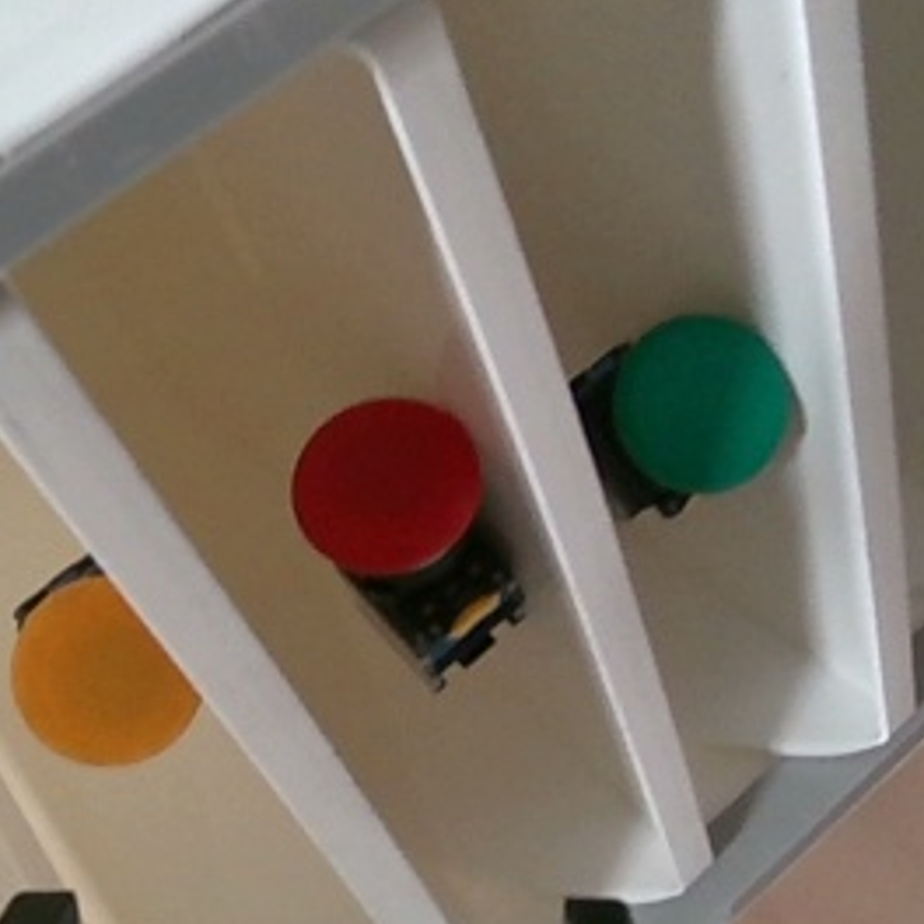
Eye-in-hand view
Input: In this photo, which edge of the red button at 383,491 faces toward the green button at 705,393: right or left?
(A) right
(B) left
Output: A
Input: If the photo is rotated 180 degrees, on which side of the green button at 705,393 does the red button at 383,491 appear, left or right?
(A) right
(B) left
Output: A
